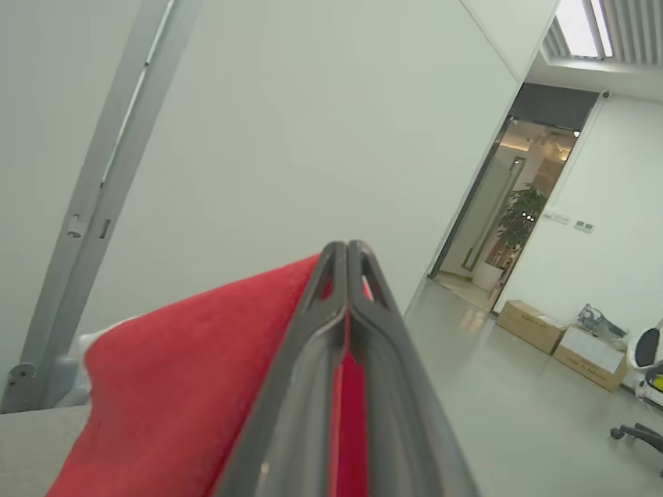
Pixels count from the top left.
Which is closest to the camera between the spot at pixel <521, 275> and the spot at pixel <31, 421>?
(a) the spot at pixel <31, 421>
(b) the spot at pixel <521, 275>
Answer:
a
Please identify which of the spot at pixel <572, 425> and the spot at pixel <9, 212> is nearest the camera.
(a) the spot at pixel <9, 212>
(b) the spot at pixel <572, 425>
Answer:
a
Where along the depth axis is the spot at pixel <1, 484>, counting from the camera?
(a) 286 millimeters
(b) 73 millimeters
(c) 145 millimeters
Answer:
a
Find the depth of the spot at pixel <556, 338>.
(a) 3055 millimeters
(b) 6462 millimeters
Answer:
a
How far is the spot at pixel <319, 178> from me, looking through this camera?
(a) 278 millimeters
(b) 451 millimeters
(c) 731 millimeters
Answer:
c
